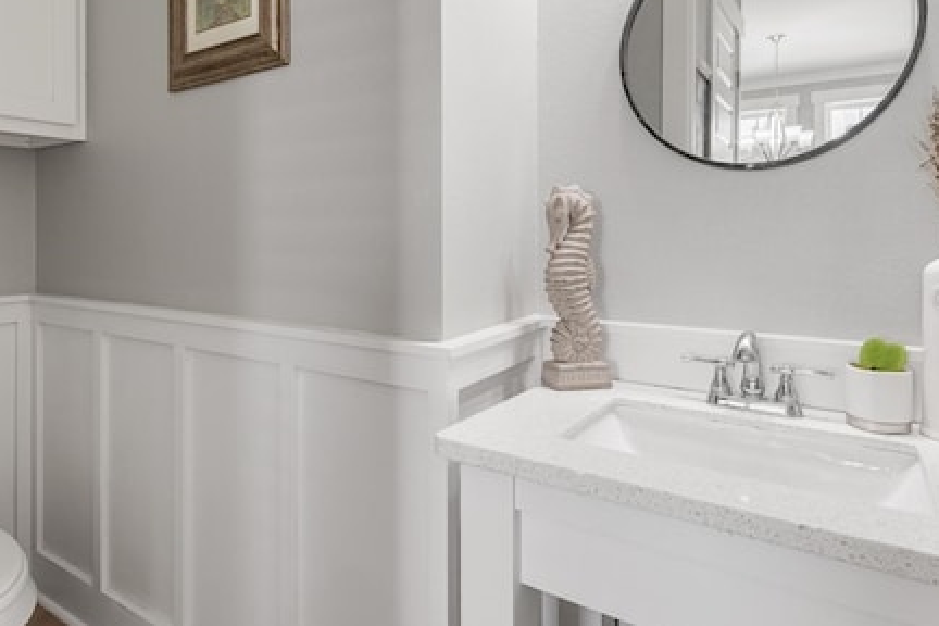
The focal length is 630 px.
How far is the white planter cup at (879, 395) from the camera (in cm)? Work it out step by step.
Edges: (844, 399), (915, 399)
True span: about 11.1 cm
Apparent span = 915 - 844 = 71 px
Depth = focal length * true span / apparent span = 630 * 11.1 / 71 = 98.5 cm
